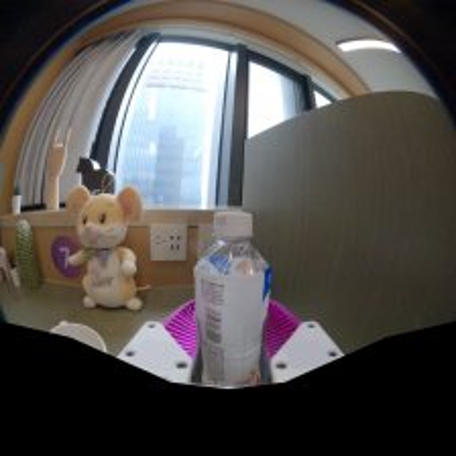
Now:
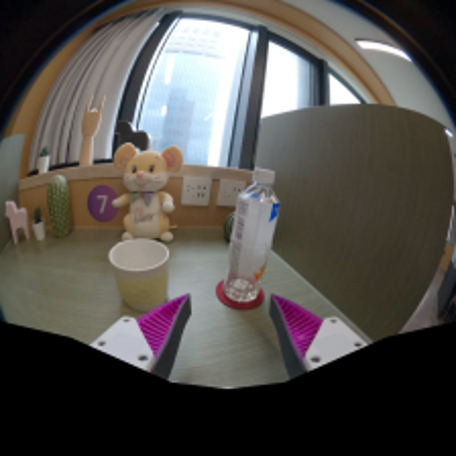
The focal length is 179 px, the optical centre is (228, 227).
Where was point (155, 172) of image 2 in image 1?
[107, 223]
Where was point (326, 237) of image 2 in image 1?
[351, 301]
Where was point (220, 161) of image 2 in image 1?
[208, 200]
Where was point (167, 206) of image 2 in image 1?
[127, 267]
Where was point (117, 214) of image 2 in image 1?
[80, 271]
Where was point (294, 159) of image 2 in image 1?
[293, 190]
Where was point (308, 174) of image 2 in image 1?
[317, 209]
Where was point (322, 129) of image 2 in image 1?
[331, 138]
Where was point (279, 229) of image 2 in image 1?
[280, 287]
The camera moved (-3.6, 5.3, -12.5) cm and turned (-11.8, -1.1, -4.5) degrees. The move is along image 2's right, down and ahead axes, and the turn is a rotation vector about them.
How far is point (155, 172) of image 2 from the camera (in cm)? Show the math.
Same point in image 1: (107, 223)
Lens distortion: too large to triangulate
Depth ≈ 39.3 cm
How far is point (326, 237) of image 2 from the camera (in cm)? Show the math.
Same point in image 1: (351, 301)
Lens distortion: too large to triangulate
Depth ≈ 31.8 cm
